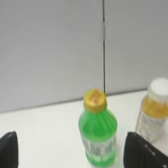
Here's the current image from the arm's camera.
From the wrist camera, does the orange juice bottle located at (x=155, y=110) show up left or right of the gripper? Right!
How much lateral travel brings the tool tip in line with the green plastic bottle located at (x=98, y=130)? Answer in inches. About 1.8 in right.
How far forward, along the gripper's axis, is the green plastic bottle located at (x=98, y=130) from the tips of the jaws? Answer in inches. The green plastic bottle located at (x=98, y=130) is 6.6 in ahead.
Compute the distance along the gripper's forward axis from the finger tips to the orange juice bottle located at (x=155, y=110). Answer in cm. Something like 22.4 cm.
